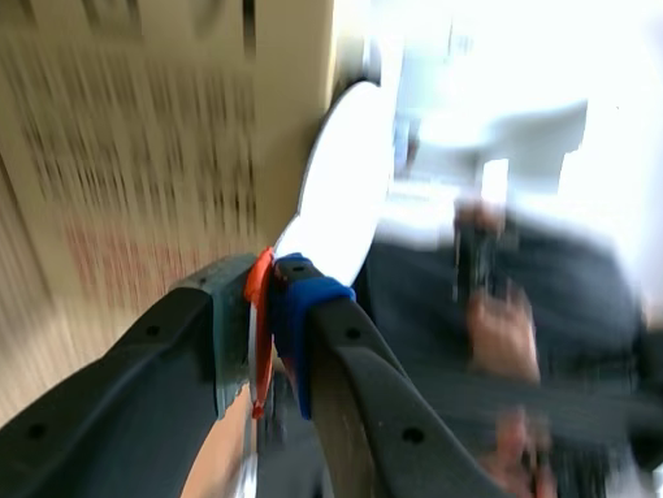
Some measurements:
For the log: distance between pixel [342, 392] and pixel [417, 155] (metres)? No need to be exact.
Around 2.8 meters.
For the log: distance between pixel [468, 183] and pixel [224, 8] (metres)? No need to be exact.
Around 2.8 meters.
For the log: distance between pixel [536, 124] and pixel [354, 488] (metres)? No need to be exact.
Around 2.8 meters.
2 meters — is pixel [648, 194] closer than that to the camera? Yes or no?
No.
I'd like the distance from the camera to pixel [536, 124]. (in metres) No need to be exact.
Around 2.6 meters.
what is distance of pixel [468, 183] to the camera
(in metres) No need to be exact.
Around 2.8 meters.
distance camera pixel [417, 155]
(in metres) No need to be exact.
Around 2.7 meters.
